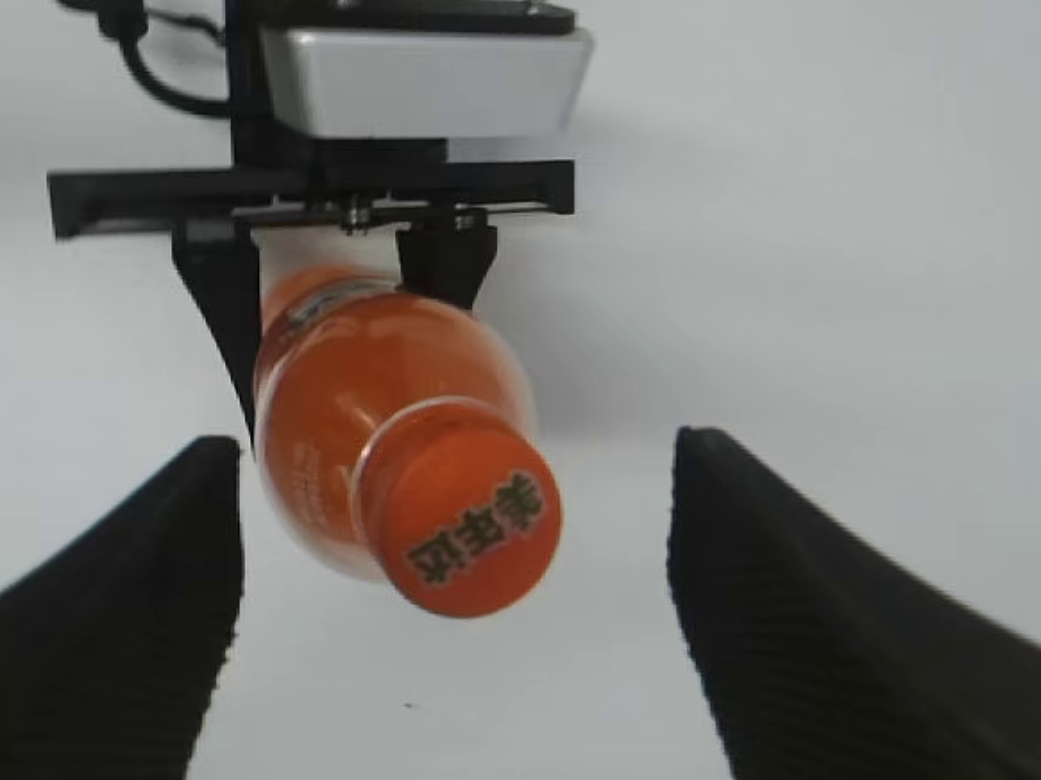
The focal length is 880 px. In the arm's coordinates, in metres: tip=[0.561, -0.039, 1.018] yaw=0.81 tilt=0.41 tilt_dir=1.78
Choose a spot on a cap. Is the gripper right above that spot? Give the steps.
Cap: at (464, 528)
Where the gripper would land: (454, 489)
Offset right in the picture ≈ 0.001 m
Offset up in the picture ≈ -0.006 m
Picture right, in the arm's axes = (cos(yaw), sin(yaw)) = (cos(0.81), sin(0.81)) = (0.689, 0.724)
Picture up, in the arm's axes = (-sin(yaw), cos(yaw)) = (-0.724, 0.689)
Move = offset right × picture right + offset up × picture up = 0.001 × (0.689, 0.724) + (-0.006) × (-0.724, 0.689) = (0.005, -0.003) m
Target = tip + move = (0.561, -0.039) + (0.005, -0.003) = (0.566, -0.042) m
Length of the move = √(0.005² + (-0.003)²) = 0.006 m
Lined up (within 0.02 m)? 0.006 < 0.02, so yes
